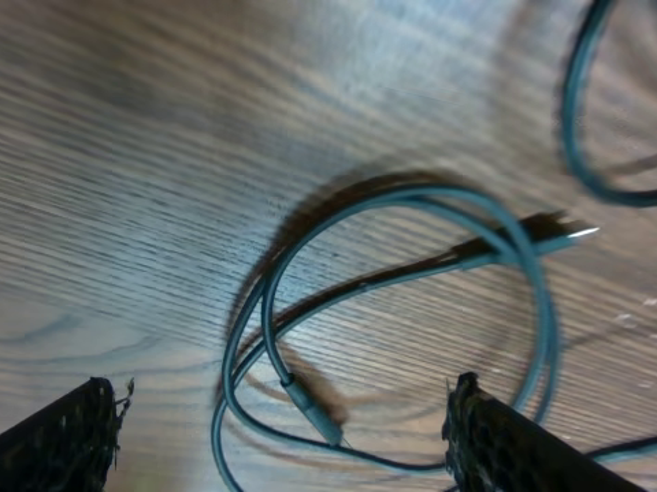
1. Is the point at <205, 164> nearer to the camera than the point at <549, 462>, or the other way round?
The point at <549, 462>.
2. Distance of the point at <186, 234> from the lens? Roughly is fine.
144 millimeters.
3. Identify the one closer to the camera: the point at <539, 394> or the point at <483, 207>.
The point at <483, 207>.
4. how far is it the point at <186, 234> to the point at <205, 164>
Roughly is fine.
26 millimeters.
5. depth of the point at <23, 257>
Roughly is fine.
142 millimeters.
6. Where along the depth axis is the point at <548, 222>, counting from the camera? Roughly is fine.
156 millimeters.
